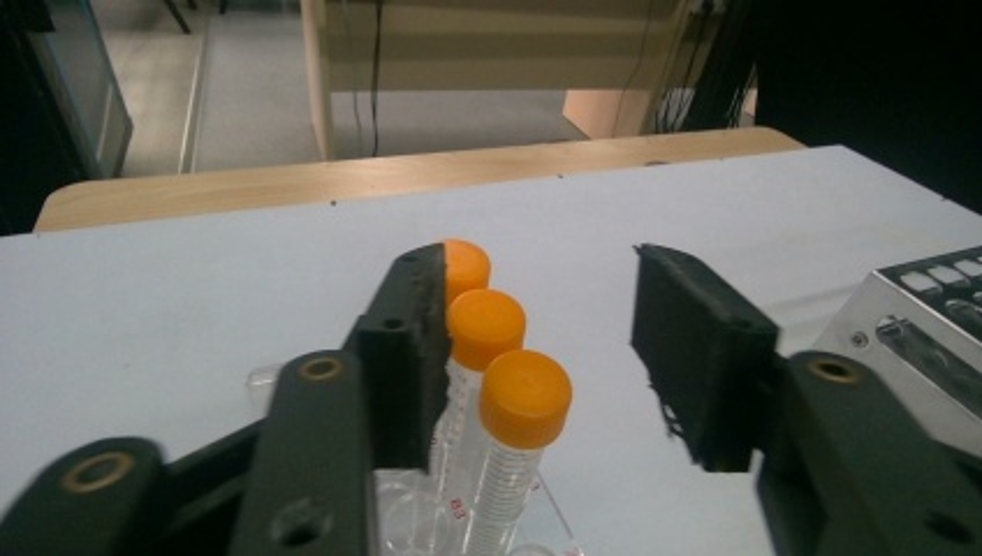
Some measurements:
the orange cap located at 526,388 grip opening: 0.019 m
distance camera to the orange cap located at 526,388: 0.112 m
